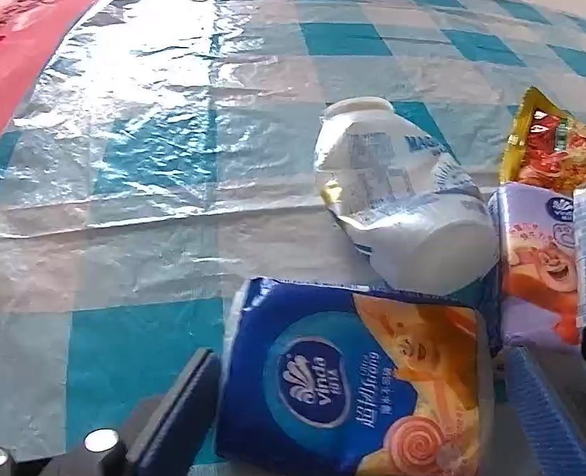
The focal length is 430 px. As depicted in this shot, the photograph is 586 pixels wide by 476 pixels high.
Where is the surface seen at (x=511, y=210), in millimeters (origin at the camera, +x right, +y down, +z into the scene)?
(75, -10, 132)

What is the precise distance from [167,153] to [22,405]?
126mm

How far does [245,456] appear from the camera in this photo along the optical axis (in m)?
0.103

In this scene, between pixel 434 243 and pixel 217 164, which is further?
pixel 217 164

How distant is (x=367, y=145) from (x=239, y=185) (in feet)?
0.183

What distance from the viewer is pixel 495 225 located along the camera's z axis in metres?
0.133

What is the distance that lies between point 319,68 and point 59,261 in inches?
7.16

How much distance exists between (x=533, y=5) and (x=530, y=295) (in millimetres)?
461

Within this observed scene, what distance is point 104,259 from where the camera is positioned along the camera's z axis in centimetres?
15.3

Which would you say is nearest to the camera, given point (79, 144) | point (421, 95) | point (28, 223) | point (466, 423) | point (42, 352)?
point (466, 423)

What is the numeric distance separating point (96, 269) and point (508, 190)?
0.156 meters

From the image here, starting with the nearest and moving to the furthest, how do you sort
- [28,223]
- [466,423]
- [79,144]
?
[466,423]
[28,223]
[79,144]

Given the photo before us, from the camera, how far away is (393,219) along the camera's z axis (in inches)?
5.40

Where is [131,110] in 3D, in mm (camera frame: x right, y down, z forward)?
(-90, -68, 214)

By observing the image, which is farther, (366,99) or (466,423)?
(366,99)

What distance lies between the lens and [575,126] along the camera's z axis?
0.171 m

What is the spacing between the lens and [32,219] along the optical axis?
0.536ft

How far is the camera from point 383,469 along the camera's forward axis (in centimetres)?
9.8

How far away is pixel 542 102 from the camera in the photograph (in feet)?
0.638

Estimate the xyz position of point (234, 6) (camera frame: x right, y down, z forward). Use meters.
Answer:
(-0.054, -0.188, 0.311)

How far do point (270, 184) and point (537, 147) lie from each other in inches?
4.87

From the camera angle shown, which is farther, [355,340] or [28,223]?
[28,223]

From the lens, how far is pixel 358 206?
15.4cm
